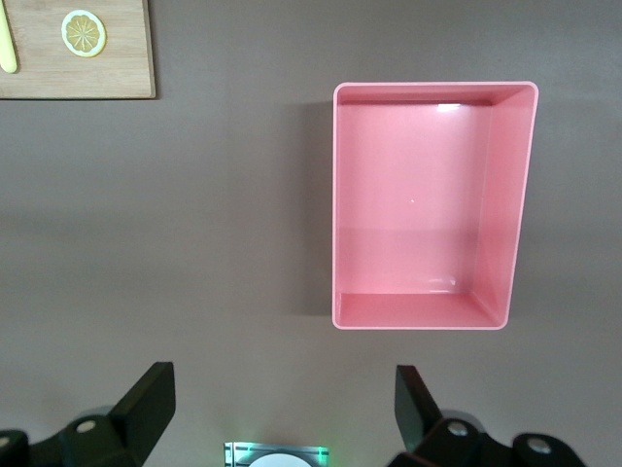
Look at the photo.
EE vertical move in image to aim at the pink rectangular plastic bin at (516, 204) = Up
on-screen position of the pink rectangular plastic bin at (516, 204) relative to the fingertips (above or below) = Above
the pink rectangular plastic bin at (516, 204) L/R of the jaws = Right
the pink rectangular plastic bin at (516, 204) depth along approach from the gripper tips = 32.5 centimetres
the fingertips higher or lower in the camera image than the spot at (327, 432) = Higher
